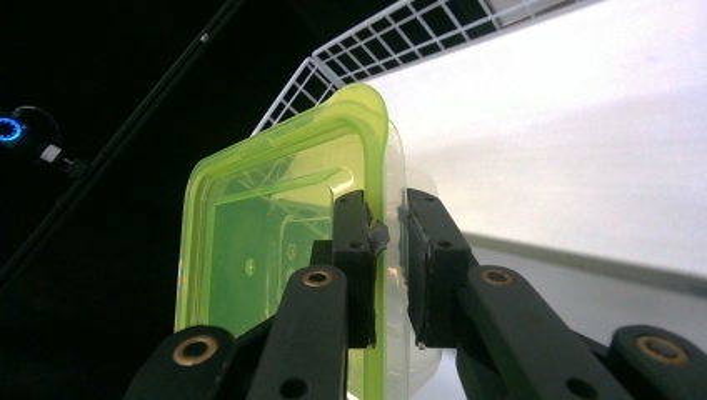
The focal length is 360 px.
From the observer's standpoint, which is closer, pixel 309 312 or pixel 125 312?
pixel 309 312

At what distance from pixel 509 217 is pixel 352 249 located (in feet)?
0.32

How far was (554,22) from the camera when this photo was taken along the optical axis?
0.676ft

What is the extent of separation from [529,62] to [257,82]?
1130mm

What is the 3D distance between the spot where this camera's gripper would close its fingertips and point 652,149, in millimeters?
102

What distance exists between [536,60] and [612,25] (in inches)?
1.41

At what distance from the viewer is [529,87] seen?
0.624ft

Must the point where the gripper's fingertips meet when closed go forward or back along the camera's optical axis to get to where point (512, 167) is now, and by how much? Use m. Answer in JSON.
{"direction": "forward", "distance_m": 0.054}

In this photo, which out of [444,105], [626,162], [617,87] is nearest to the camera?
[626,162]

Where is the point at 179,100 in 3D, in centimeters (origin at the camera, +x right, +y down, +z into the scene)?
(-51.8, -29.5, 107.8)

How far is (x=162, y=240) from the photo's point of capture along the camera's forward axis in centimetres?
111.4

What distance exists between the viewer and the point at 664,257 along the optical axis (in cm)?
10.7

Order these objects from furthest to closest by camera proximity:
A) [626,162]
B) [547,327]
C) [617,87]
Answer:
[617,87] → [626,162] → [547,327]

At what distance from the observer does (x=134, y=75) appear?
3.330 feet

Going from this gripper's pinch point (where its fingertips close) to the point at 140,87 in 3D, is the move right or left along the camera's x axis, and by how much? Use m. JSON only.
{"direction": "left", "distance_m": 0.613}

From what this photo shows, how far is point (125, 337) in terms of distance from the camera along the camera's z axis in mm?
1080

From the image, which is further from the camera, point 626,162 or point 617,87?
point 617,87

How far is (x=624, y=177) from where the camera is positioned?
0.421 feet

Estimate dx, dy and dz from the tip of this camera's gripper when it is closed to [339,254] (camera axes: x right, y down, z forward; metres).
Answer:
(-0.012, 0.005, -0.034)

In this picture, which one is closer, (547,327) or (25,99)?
(547,327)

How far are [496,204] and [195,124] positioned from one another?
1128 mm

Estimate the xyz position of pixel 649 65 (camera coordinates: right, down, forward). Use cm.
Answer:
(12.1, -5.5, 14.7)

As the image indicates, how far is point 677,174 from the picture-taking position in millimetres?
117

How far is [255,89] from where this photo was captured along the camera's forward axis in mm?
1206

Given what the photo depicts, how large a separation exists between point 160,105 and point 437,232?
3.822 feet

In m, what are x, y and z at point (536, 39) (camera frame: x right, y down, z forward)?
(0.107, -0.094, 0.210)

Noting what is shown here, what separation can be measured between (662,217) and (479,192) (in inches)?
2.78
